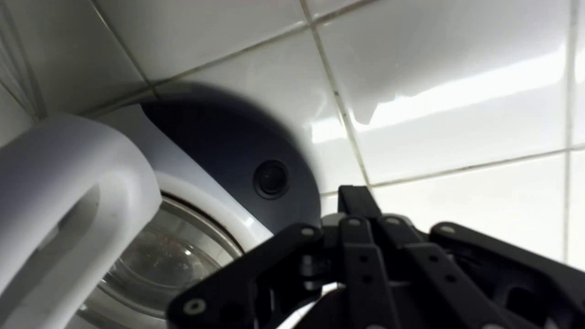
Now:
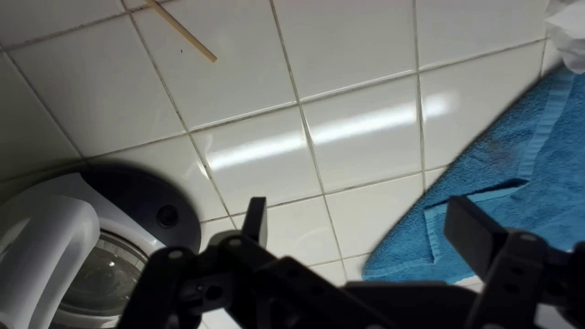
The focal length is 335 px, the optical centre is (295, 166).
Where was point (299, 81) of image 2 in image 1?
out of view
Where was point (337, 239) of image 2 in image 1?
[566, 243]
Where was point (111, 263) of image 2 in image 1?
[186, 251]
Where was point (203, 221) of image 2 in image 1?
[324, 193]
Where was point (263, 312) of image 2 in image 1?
on the gripper
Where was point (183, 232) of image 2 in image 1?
[294, 209]
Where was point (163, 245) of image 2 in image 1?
[263, 227]
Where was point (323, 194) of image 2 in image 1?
[566, 153]
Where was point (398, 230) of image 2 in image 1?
out of view
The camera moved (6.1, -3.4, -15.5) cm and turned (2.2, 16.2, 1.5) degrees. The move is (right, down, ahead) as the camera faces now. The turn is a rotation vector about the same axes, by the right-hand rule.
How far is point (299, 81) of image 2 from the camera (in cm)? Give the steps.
Same point in image 1: out of view, so can't triangulate
Depth ≈ 30.1 cm
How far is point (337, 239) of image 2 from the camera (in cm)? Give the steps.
Same point in image 1: (566, 243)
Lens distortion: small
With the camera's turn undone = (566, 243) rotated by (-2.2, -16.2, -1.5) degrees = (439, 238)
Shift in x = 439 − 337 = 102 px
Pixels from centre = 439 − 295 = 144 px
Depth = (focal length × move right − pixels from centre × move ahead) / shift = (335 × 6.1 − 144 × (-15.5)) / 102 = (2043.5 − (-2232)) / 102 = 4275.5 / 102 = 41.9 cm
